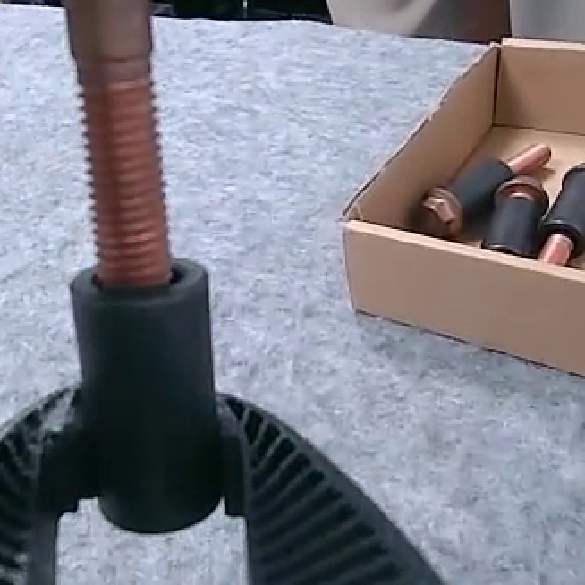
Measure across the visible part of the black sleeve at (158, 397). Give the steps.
Real span ≈ 2.0 cm
Opposite edges: (82, 403), (215, 393)
Span in pixels = √((215 - 82)² + (403 - 393)²) = 133 px
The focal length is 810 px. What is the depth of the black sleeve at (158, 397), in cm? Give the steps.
Distance = focal length · real span / span in pixels = 810 · 2.0 / 133 = 12.2 cm
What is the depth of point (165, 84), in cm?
47.1
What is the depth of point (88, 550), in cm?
24.2
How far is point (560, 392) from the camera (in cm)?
25.1
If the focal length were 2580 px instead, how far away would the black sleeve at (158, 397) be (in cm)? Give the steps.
Distance = focal length · real span / span in pixels = 2580 · 2.0 / 133 = 38.8 cm
